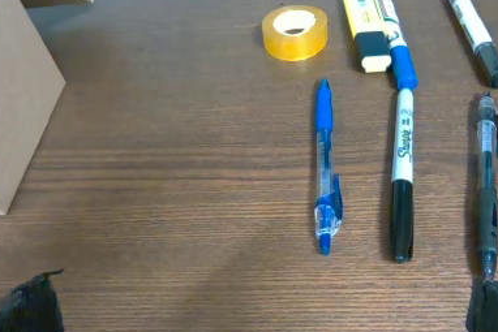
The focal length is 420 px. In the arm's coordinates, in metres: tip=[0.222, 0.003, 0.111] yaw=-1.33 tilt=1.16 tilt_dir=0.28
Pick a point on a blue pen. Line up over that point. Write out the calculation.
Blue pen: at (329, 192)
Spot straight below the gripper: below the picture
Error right in the picture ≈ 0.025 m
Error up in the picture ≈ 0.110 m
Picture right, in the arm's axes = (cos(yaw), sin(yaw)) = (cos(-1.33), sin(-1.33)) = (0.238, -0.971)
Picture up, in the arm's axes = (-sin(yaw), cos(yaw)) = (0.971, 0.238)
Move = error right × picture right + error up × picture up = 0.025 × (0.238, -0.971) + 0.110 × (0.971, 0.238) = (0.113, 0.002) m
Target = tip + move = (0.222, 0.003) + (0.113, 0.002) = (0.335, 0.005) m
Distance to move = √(0.113² + 0.002²) = 0.113 m
Lined up already (within 0.02 m)? 0.113 ≥ 0.02, so no
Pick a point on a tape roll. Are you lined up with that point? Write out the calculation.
Tape roll: at (293, 25)
Spot straight below the gripper: below the picture
Error right in the picture ≈ 0.011 m
Error up in the picture ≈ 0.275 m
Picture right, in the arm's axes = (cos(yaw), sin(yaw)) = (cos(-1.33), sin(-1.33)) = (0.238, -0.971)
Picture up, in the arm's axes = (-sin(yaw), cos(yaw)) = (0.971, 0.238)
Move = error right × picture right + error up × picture up = 0.011 × (0.238, -0.971) + 0.275 × (0.971, 0.238) = (0.270, 0.055) m
Target = tip + move = (0.222, 0.003) + (0.270, 0.055) = (0.492, 0.058) m
Distance to move = √(0.270² + 0.055²) = 0.276 m
Lined up (within 0.02 m)? 0.276 ≥ 0.02, so no
